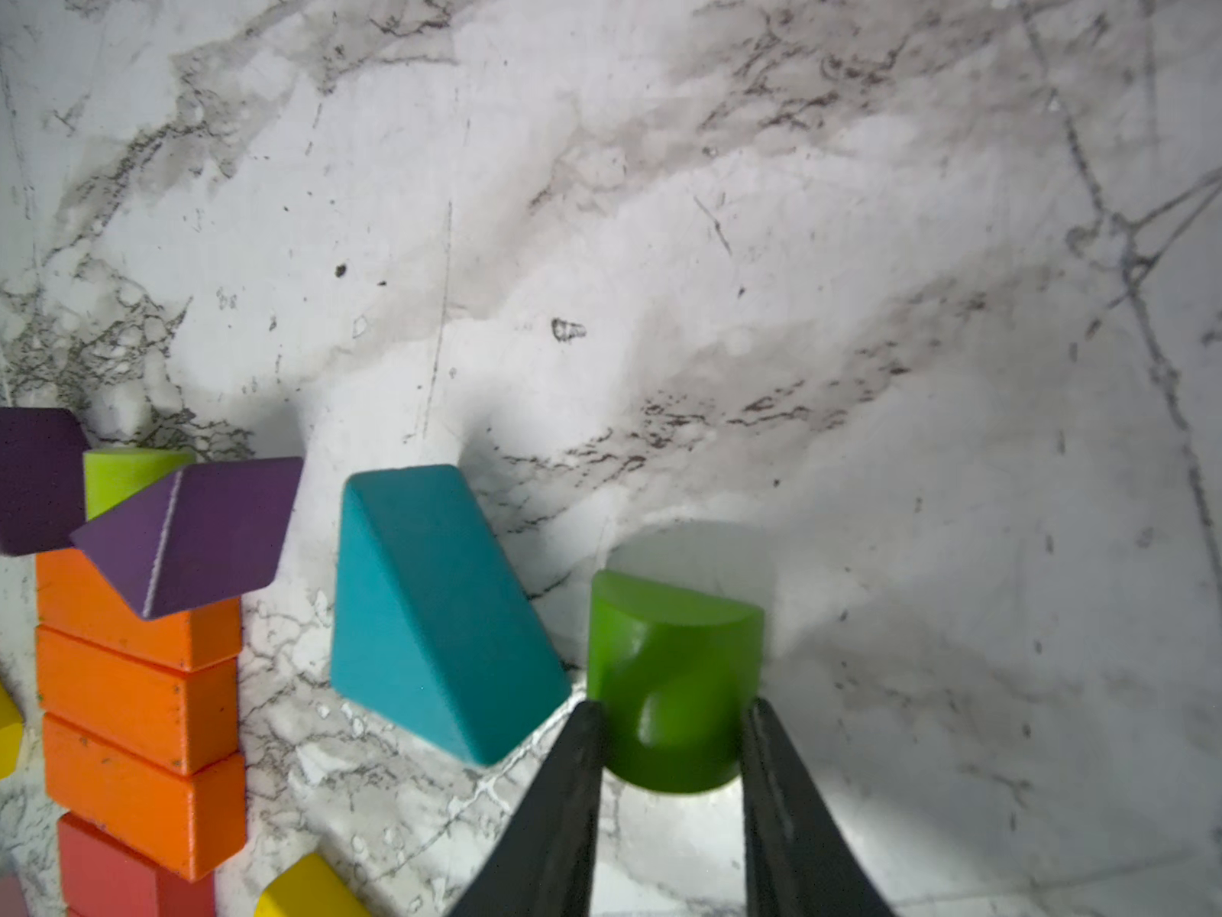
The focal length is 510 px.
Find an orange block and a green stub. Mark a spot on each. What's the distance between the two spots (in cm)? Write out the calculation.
Orange block: pixel (176, 816), depth ≈ 15.2 cm
Green stub: pixel (674, 641), depth ≈ 8.7 cm
Offset in the image plane ≈ 16.5 cm
Depth offset = 15.2 - 8.7 = 6.5 cm
Straight-line distance = √(offset in the image plane² + depth offset²) = √(16.5² + 6.5²) = 17.7 cm
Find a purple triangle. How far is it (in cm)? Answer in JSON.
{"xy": [185, 545], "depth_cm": 12.9}
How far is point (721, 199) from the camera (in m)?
0.100
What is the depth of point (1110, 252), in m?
0.078
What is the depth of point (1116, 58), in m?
0.077
